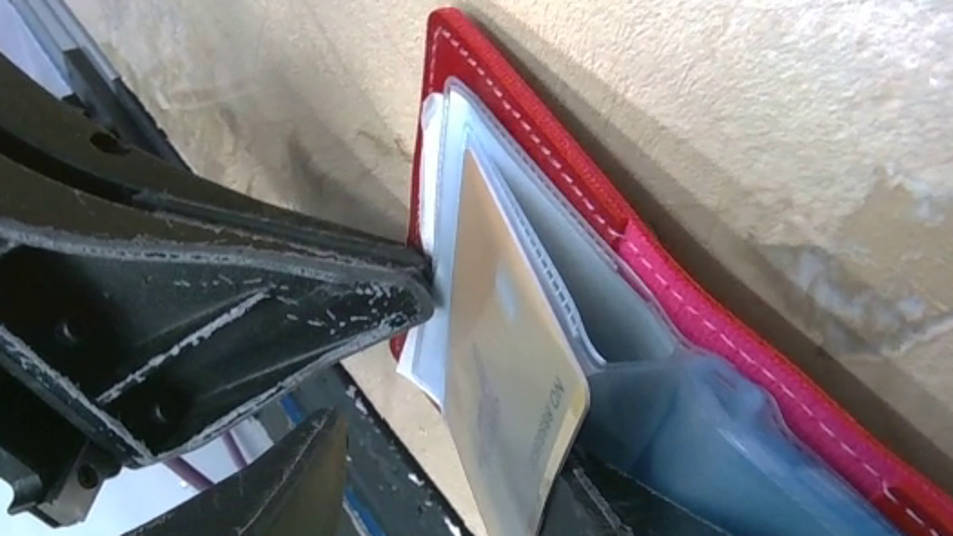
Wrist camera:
Which object has the larger distance to the gripper's fingertips, the gold card at (516,380) or the dark red card holder at (939,526)?
the dark red card holder

The wallet at (714,426) doesn't move. Which way, right or left, does the dark red card holder at (939,526) need to travel in the image to reach it?
left

